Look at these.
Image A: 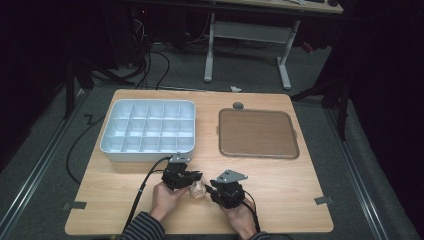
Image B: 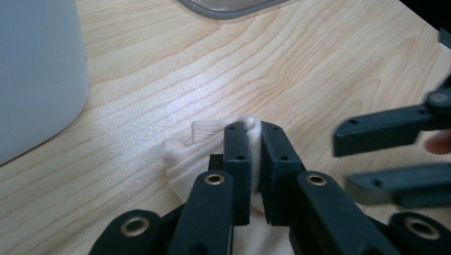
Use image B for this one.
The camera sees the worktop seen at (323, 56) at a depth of 218 millimetres.
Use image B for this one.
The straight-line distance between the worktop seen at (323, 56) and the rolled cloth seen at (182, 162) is 178 millimetres.
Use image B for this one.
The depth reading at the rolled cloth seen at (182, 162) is 102 millimetres.
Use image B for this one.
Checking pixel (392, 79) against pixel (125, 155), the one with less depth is pixel (125, 155).
